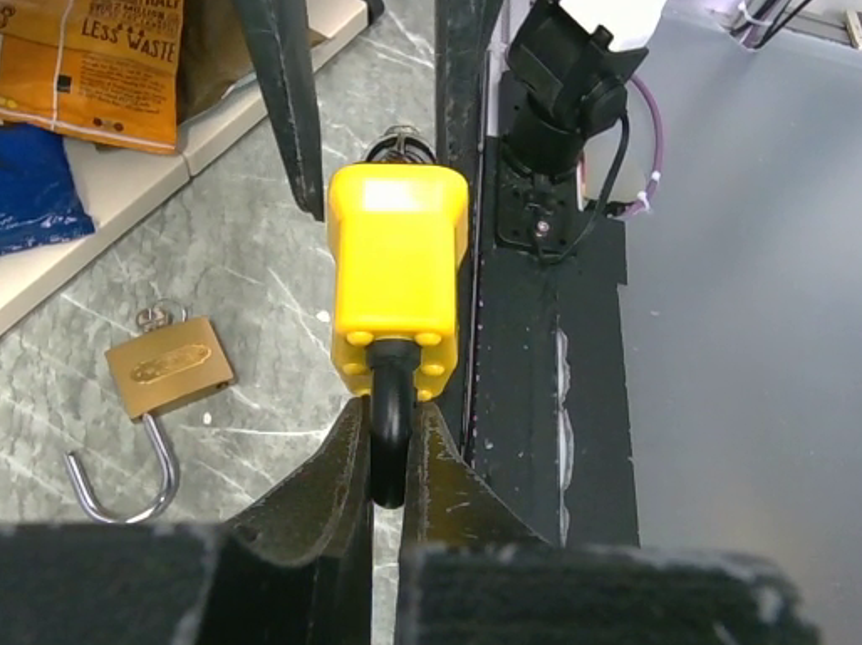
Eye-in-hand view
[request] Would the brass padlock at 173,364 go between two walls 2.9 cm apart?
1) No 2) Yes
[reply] 1
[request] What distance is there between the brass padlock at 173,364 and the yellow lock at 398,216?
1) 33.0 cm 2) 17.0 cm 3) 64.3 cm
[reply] 1
